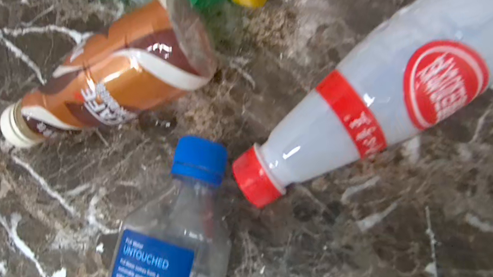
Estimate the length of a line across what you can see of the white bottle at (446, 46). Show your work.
Actual span ≈ 4.8 cm
Edge pixels: (414, 3), (480, 92)
Span in the image = √((480 - 414)² + (92 - 3)²) = 111 px
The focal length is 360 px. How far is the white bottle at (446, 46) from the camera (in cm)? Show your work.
Distance = focal length × actual span / span in the image = 360 × 4.8 / 111 = 15.6 cm
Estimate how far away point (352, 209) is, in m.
0.203
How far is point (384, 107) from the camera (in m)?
0.170
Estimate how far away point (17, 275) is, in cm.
26.5
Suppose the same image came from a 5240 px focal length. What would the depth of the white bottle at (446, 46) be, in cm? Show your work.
Distance = focal length × actual span / span in the image = 5240 × 4.8 / 111 = 226.6 cm
